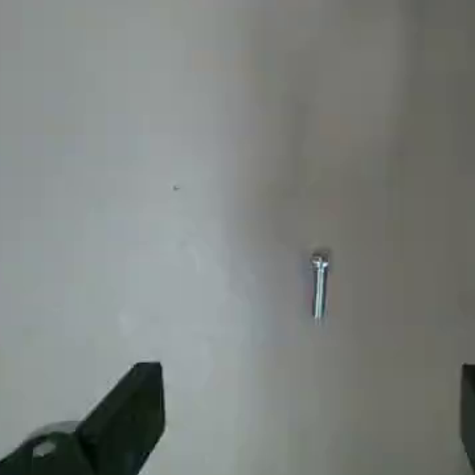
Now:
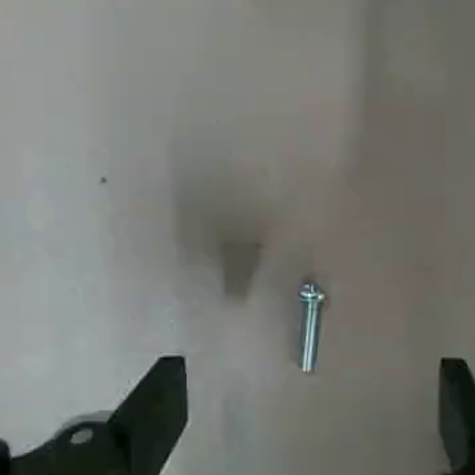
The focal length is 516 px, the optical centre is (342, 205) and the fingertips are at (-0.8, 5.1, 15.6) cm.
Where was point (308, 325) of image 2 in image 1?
[317, 287]
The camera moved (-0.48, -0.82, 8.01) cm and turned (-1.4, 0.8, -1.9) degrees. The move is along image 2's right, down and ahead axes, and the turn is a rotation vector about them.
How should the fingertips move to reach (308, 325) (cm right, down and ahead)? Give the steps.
Match in image 1: (317, 287)
Lens distortion: small
Without the rotation = (317, 287) rotated by (1.4, -0.8, 1.9) degrees = (307, 273)
Disparity in y = 273 − 325 = -52 px
Pixels from centre = 273 − 205 = 68 px
Depth = (focal length × move down − pixels from centre × move ahead) ÷ disparity = (516 × (-0.82) − 68 × 8.01) ÷ (-52) = (-423.12 − 544.68) ÷ (-52) = -967.8 ÷ (-52) = 18.6 cm
Right of the camera = (x − centre x) × depth ÷ focal length = (308 − 342) × 18.6 ÷ 516 = -1.2 cm
Down from the camera = (y − centre y) × depth ÷ focal length = (325 − 205) × 18.6 ÷ 516 = 4.3 cm
From the fingertips = (right, down, depth) − fingertips = (-1.2, 4.3, 18.6) − (-0.8, 5.1, 15.6) = (-0.4, -0.8, 3.0) cm
Would closing now pinch that exact spot? no
